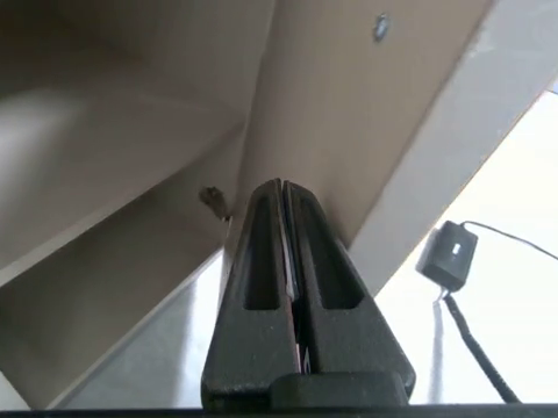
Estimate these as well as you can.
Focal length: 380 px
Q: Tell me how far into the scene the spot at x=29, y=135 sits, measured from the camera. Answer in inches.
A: 16.0 inches.
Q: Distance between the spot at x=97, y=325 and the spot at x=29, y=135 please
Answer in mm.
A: 308 millimeters.
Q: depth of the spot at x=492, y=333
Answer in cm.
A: 91.7 centimeters.
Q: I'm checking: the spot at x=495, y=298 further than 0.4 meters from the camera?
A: Yes.
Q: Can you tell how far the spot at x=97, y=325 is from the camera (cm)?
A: 56.5 centimeters.
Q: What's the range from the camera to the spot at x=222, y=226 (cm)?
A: 67.8 centimeters.
